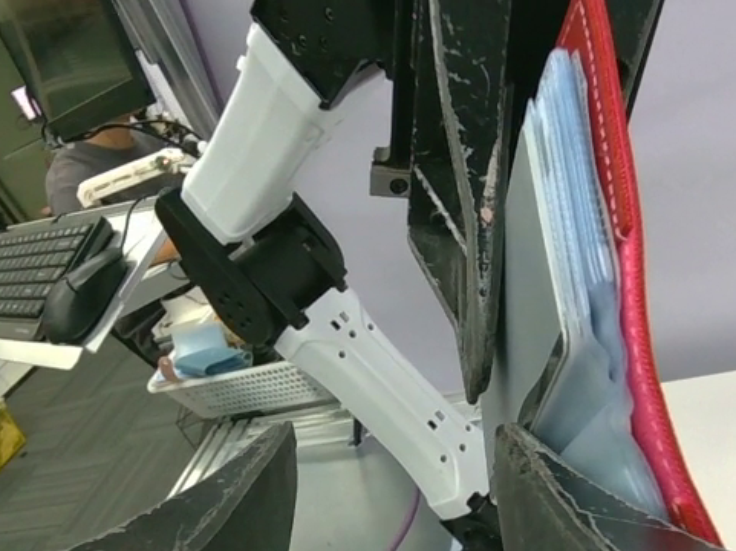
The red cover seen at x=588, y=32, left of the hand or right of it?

right

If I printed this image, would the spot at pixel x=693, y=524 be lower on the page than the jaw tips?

yes

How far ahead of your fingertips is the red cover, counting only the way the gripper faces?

about 4.1 cm

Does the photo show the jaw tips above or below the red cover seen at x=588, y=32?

below

